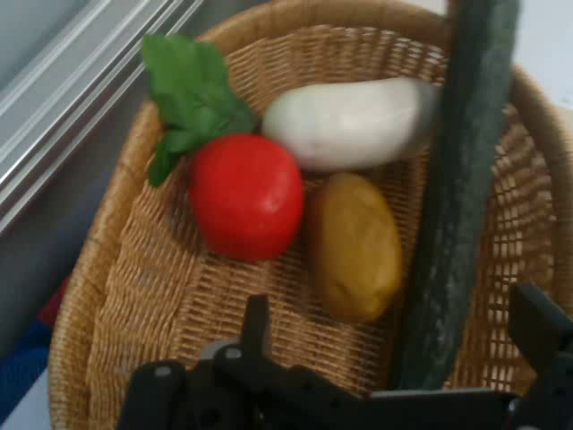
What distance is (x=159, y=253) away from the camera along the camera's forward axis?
13.39 inches

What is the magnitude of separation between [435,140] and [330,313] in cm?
12.0

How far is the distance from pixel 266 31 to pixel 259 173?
0.381ft

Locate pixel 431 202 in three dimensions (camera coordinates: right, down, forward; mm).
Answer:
(84, -7, 314)

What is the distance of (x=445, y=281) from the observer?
299mm

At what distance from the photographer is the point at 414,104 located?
336 mm

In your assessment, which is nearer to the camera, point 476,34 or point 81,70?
point 476,34

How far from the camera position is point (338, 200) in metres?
0.311

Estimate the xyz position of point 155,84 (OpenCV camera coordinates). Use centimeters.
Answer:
(-7.5, -7.4, 30.9)

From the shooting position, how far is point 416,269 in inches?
12.22

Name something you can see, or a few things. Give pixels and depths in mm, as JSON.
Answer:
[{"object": "potato", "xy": [354, 246], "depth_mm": 299}, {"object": "cucumber", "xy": [461, 197], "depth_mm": 304}, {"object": "tomato", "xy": [247, 197], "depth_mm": 299}]

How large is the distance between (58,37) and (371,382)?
0.301m

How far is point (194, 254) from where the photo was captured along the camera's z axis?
35.0 centimetres

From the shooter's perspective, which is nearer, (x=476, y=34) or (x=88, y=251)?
(x=88, y=251)

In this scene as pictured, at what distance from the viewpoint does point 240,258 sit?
1.070 feet

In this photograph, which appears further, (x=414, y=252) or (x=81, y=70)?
(x=81, y=70)

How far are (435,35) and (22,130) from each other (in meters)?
0.269

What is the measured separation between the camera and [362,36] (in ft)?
1.230
